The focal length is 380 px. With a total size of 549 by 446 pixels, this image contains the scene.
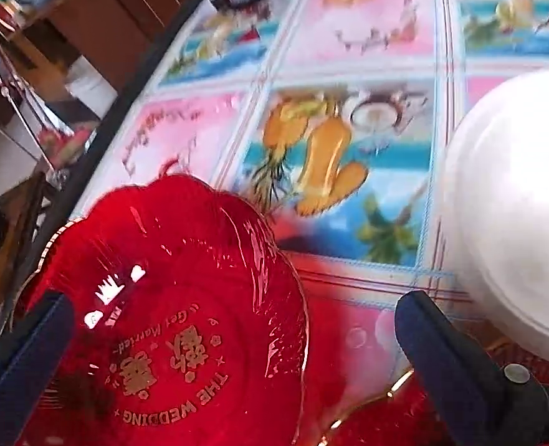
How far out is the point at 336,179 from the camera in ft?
0.70

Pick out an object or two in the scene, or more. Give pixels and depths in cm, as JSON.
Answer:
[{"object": "red plate", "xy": [175, 370], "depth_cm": 19.6}]

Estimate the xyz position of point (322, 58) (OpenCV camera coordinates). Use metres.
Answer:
(0.039, -0.123, 0.270)

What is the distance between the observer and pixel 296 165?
23.2cm

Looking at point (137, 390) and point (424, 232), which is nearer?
point (424, 232)

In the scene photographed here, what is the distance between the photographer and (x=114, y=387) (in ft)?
0.67

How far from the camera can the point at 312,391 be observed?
0.16 metres

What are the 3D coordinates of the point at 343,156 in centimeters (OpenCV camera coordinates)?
(4.0, -3.8, 22.0)

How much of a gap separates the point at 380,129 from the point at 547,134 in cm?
10.1

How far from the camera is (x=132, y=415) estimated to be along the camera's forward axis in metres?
0.19

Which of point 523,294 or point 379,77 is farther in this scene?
point 379,77

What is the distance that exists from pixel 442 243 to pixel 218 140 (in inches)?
6.80

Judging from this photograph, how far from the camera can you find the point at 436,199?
0.18 m

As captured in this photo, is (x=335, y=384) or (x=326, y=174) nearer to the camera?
(x=335, y=384)

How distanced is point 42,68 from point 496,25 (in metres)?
2.14

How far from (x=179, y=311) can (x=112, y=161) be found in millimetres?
176

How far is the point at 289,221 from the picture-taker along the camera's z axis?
21.5 cm

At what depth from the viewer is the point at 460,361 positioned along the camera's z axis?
0.255 ft
